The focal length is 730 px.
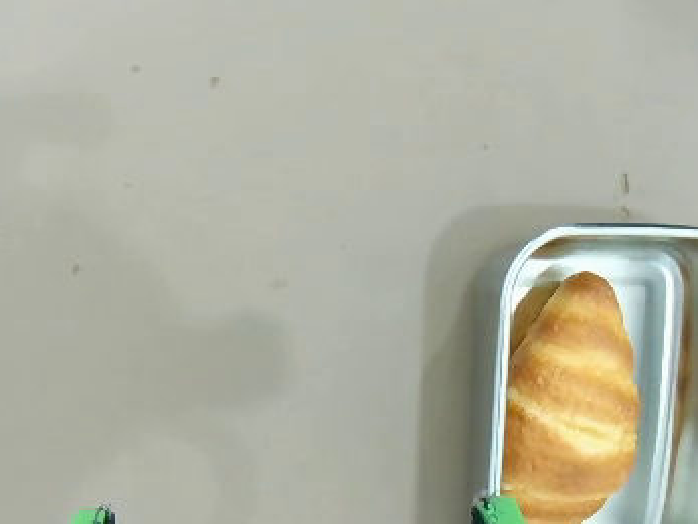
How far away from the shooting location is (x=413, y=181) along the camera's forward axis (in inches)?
12.11

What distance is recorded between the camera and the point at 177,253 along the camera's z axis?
0.960ft

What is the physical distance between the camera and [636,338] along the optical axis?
0.33 meters

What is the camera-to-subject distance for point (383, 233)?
307 millimetres

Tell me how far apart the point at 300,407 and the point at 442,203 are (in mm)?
106

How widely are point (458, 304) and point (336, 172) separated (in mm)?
77

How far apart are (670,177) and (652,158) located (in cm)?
1.3

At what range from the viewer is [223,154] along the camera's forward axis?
0.962 ft

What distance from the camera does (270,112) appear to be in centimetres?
29.5

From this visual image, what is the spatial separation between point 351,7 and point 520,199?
0.11m

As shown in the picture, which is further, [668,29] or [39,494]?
[668,29]

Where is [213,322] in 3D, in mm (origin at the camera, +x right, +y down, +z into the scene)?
(-56, 25, 297)

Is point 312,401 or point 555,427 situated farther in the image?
point 312,401

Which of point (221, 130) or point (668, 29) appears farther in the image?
point (668, 29)

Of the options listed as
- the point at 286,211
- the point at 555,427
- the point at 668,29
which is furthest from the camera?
the point at 668,29

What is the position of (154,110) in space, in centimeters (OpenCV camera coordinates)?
(-7.8, -6.2, 28.7)

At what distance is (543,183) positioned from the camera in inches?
12.50

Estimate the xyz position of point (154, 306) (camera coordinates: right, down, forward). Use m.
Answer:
(-0.079, 0.017, 0.292)

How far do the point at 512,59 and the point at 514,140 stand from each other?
3.6 cm

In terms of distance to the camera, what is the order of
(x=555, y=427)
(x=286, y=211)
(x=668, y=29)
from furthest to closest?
(x=668, y=29) → (x=286, y=211) → (x=555, y=427)

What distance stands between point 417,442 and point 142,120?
7.12 inches

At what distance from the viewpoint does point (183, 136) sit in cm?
29.0

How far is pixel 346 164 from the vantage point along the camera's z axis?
30.2 centimetres
